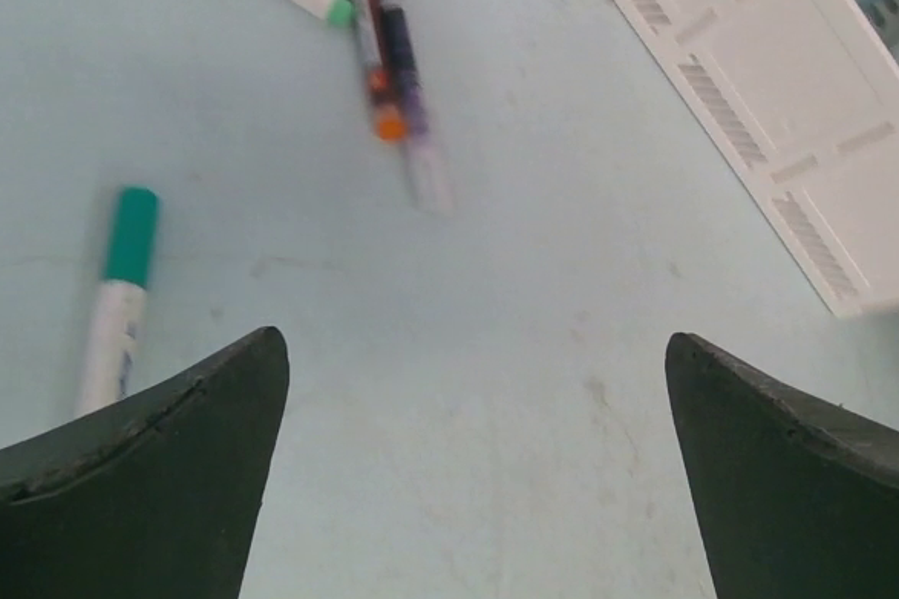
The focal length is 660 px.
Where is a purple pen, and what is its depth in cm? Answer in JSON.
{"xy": [426, 161], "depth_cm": 25.1}
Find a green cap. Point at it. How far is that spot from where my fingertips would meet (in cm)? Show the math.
Where the fingertips would meet: pixel (474, 350), depth ≈ 14.9 cm
Green cap: pixel (137, 201), depth ≈ 20.1 cm
Forward = object depth − fingertip depth = 20.1 − 14.9 = 5.2 cm
Right of the fingertips ≈ -10.4 cm
Down from the fingertips ≈ -3.9 cm
Straight-line distance = √(forward² + right² + down²) = √(5.2² + (-10.4)² + (-3.9)²) = 12.3 cm
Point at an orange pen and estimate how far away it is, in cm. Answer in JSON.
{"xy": [389, 124], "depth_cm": 24.7}
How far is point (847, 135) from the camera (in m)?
0.279
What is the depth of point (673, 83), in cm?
32.5
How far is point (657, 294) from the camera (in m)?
0.290
